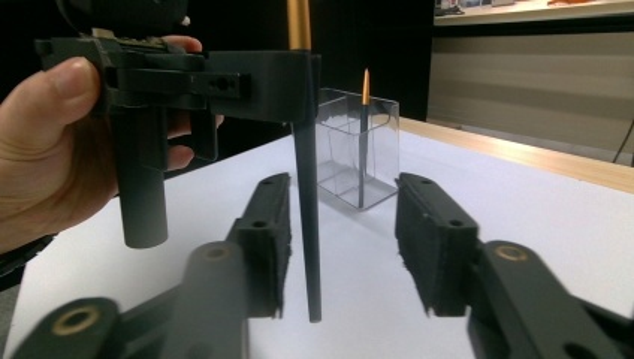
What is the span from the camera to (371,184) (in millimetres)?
339

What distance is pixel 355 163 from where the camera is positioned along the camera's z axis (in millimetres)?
316

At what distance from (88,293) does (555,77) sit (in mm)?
1555

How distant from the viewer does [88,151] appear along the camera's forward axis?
0.590ft

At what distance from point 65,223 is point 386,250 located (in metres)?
0.232

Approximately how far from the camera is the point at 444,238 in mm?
71

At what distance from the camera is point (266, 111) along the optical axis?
0.367 feet

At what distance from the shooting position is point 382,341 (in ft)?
0.686

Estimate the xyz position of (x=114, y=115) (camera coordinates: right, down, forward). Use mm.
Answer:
(-105, -33, 167)

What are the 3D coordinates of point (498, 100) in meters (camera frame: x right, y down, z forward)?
(0.818, -0.354, 1.442)

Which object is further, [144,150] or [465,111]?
[465,111]

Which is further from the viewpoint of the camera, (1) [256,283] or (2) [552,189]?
(2) [552,189]

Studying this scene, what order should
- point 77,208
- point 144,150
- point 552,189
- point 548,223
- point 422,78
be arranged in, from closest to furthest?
point 144,150
point 77,208
point 548,223
point 552,189
point 422,78

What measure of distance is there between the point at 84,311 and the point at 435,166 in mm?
395

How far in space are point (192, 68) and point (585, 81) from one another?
150.0cm

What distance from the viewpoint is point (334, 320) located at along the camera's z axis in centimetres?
22.9

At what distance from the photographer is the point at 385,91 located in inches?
45.11
